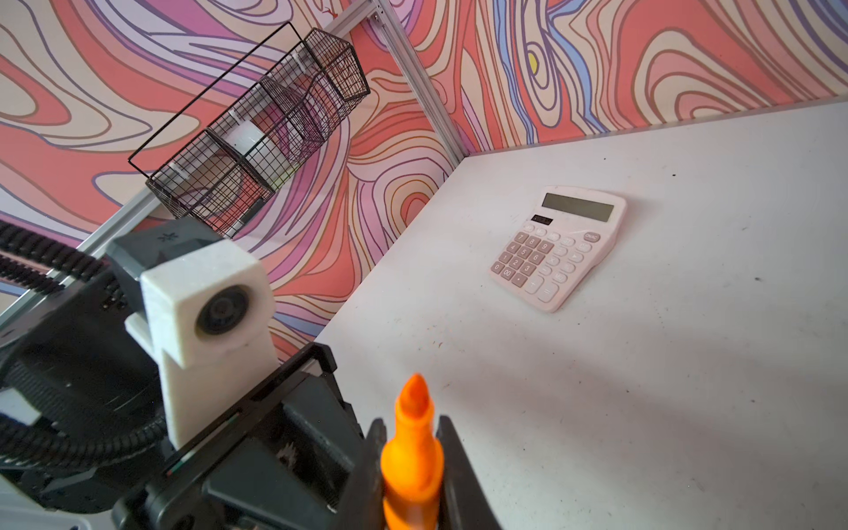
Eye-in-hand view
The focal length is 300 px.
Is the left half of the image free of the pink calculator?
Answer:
Yes
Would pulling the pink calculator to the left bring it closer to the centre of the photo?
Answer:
Yes
